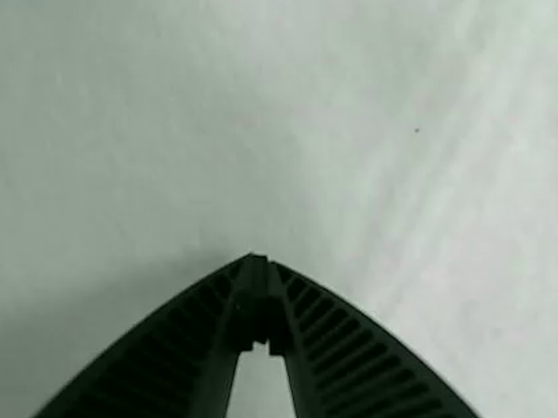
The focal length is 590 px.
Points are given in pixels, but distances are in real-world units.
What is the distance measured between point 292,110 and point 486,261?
0.053 m

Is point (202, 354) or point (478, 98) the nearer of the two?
point (202, 354)

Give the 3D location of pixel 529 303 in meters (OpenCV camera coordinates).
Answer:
(0.053, 0.020, 0.126)

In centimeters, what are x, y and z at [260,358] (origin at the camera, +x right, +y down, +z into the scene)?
(-0.4, 3.4, 13.8)

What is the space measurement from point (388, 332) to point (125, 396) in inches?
1.68

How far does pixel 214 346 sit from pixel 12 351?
73mm

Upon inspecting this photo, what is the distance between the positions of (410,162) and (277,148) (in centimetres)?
2.9

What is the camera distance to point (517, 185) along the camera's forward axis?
0.406ft

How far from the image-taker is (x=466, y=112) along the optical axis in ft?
0.405

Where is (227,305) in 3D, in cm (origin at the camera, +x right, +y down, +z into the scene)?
(-0.9, 1.7, 10.8)

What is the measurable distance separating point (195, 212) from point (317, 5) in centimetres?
5.3

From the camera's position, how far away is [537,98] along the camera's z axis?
121 mm

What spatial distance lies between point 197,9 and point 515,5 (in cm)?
6.7

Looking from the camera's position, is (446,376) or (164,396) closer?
(164,396)

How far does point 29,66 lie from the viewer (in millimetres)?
137

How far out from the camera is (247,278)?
116 millimetres

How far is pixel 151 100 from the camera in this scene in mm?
134

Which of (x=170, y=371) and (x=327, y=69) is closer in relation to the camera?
(x=170, y=371)

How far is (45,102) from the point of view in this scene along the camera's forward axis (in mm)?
137

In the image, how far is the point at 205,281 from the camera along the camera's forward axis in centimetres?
11.6

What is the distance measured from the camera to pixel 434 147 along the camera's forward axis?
125mm
